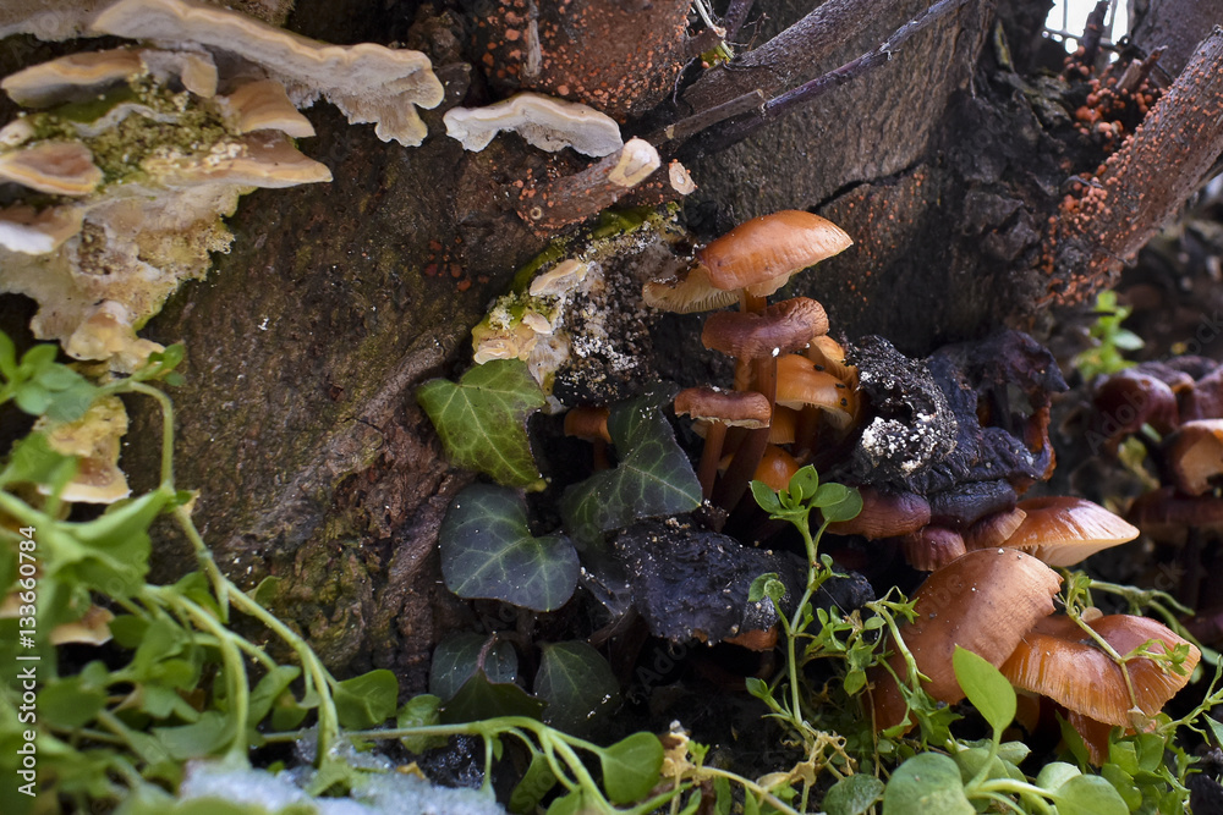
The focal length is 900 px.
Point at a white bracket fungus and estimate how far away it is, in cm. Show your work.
Location: (537, 125)
Opposite edges: (443, 117), (619, 131)
Apparent size = √((619 - 443)² + (131 - 117)²) = 177 px
True size ≈ 3.9 cm
Depth = focal length · true size / apparent size = 900 · 3.9 / 177 = 19.8 cm
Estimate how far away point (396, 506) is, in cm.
21.9
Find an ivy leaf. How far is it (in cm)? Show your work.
Location: (634, 477)
Opposite edges: (580, 540), (670, 425)
Apparent size = √((670 - 580)² + (540 - 425)²) = 146 px
True size ≈ 3.5 cm
Depth = focal length · true size / apparent size = 900 · 3.5 / 146 = 21.6 cm
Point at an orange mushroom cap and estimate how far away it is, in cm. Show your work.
Location: (1095, 668)
Opposite edges: (1007, 661), (1190, 671)
Apparent size = √((1190 - 1007)² + (671 - 661)²) = 183 px
True size ≈ 4.3 cm
Depth = focal length · true size / apparent size = 900 · 4.3 / 183 = 21.1 cm
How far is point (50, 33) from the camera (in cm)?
17.7
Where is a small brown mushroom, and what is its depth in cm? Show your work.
Location: (966, 620)
Opposite edges: (873, 703), (1037, 561)
Apparent size = √((1037 - 873)² + (703 - 561)²) = 217 px
True size ≈ 5.1 cm
Depth = focal length · true size / apparent size = 900 · 5.1 / 217 = 21.2 cm
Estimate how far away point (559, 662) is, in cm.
21.6
